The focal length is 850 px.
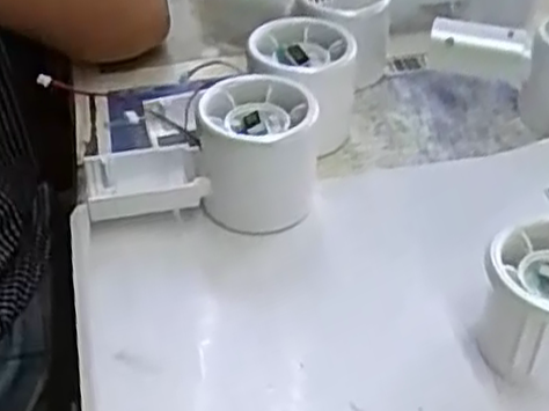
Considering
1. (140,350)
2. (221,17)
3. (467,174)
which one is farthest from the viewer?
(221,17)

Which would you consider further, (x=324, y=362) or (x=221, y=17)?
(x=221, y=17)

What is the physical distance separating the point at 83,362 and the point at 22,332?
259mm

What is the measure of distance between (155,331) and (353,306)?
89 millimetres

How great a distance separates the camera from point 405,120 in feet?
1.605

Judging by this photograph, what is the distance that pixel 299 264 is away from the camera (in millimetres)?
405

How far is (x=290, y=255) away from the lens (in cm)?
41.0

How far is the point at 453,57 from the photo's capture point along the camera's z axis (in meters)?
0.491

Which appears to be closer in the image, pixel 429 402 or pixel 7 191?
pixel 429 402

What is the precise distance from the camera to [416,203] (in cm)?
43.3

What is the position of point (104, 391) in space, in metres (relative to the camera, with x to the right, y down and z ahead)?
(-0.070, 0.077, 0.352)

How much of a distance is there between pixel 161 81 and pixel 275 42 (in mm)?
95

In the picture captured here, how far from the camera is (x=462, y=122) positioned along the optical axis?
49.0cm

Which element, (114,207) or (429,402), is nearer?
(429,402)

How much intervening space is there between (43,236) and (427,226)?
0.346m

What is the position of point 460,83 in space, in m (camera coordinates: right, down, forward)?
(0.112, -0.073, 0.510)

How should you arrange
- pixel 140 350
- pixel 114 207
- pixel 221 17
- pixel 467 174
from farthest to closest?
pixel 221 17
pixel 467 174
pixel 114 207
pixel 140 350

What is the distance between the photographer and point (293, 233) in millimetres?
419

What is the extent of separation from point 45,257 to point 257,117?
1.002ft

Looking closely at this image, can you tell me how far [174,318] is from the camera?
0.377 meters

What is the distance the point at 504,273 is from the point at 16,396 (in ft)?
1.251

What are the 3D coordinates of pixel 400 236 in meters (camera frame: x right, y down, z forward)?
(0.061, 0.015, 0.412)

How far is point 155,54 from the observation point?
55.8 centimetres
